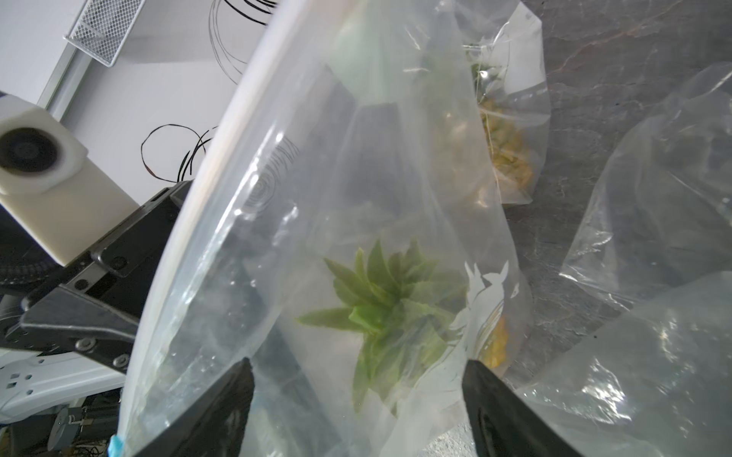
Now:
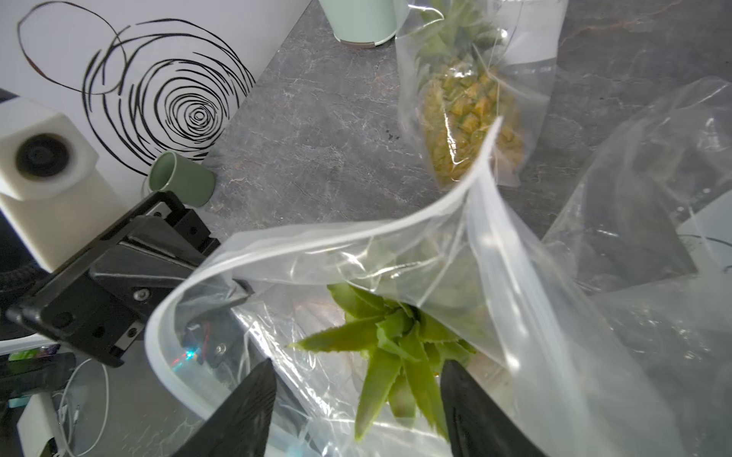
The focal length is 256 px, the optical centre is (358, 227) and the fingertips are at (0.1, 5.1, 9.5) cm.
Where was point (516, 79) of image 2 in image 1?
[509, 106]
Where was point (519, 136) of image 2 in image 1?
[522, 156]
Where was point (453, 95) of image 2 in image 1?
[450, 132]
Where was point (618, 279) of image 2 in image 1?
[666, 287]
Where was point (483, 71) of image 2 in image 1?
[474, 107]
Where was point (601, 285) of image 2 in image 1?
[646, 296]
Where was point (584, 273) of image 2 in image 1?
[626, 285]
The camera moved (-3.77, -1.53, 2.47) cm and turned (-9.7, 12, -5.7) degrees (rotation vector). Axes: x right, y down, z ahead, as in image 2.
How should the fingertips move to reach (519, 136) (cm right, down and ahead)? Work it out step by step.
Same point in image 1: (522, 156)
Lens distortion: small
With the camera's turn undone = (522, 156) rotated by (9.7, -12, 5.7) degrees = (469, 131)
Parallax in x = 469 - 519 = -50 px
Pixels from centre = 469 - 358 = 111 px
Depth = (focal length × move right - pixels from centre × move ahead) / parallax = (256 × (-3.77) - 111 × 2.47) / (-50) = (-965.12 - 274.17) / (-50) = -1239.29 / (-50) = 24.8 cm
Right of the camera ≈ 15.7 cm
Down from the camera ≈ -8.3 cm
From the fingertips = (right, down, depth) - fingertips = (15.7, -8.3, 24.8) - (0.1, 5.1, 9.5) = (15.6, -13.4, 15.3) cm
Between the fingers? no
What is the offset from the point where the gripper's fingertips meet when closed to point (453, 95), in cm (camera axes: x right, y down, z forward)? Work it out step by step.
Same point in image 1: (450, 132)
Lens distortion: small
With the camera's turn undone = (450, 132) rotated by (9.7, -12, 5.7) degrees = (409, 94)
Parallax in x = 409 - 453 = -44 px
Pixels from centre = 409 - 358 = 51 px
Depth = (focal length × move right - pixels from centre × move ahead) / parallax = (256 × (-3.77) - 51 × 2.47) / (-44) = (-965.12 - 125.97) / (-44) = -1091.09 / (-44) = 24.8 cm
Right of the camera ≈ 9.3 cm
Down from the camera ≈ -12.0 cm
From the fingertips = (right, down, depth) - fingertips = (9.3, -12.0, 24.8) - (0.1, 5.1, 9.5) = (9.2, -17.1, 15.3) cm
Between the fingers? no
